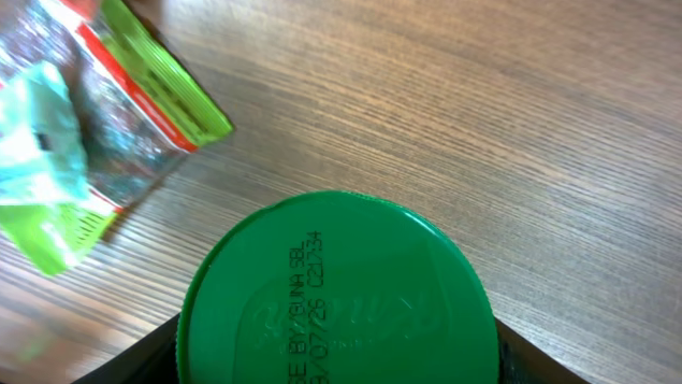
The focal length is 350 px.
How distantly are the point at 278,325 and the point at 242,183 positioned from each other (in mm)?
189

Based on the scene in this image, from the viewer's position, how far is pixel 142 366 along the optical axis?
61 mm

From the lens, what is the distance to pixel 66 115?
0.666 ft

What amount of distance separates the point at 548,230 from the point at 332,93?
0.556ft

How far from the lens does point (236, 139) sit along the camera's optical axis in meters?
0.234

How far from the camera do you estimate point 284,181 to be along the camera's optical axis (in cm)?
24.0

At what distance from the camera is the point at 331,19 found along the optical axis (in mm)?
207

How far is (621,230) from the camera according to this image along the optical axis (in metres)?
0.228

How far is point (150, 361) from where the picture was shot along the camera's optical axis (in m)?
0.063

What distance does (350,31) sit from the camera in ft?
0.681

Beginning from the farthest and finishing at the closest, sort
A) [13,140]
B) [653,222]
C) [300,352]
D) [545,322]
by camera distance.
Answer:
[545,322], [653,222], [13,140], [300,352]

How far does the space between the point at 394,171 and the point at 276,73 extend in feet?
0.322

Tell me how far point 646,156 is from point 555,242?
0.240 feet

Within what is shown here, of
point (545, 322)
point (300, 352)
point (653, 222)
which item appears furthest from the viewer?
point (545, 322)

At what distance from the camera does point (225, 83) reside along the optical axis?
224mm

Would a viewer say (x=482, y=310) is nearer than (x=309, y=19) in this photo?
Yes

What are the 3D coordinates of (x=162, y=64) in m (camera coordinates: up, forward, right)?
(0.081, 0.217, -0.113)

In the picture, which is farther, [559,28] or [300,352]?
[559,28]

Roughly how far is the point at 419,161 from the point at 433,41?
73mm

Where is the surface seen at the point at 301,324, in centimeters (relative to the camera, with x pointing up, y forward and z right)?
(-2.5, 6.7, -0.8)

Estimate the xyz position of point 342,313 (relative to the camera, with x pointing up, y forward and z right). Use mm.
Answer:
(-24, 68, 0)

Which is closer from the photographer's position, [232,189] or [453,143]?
[453,143]

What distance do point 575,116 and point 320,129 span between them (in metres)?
0.156
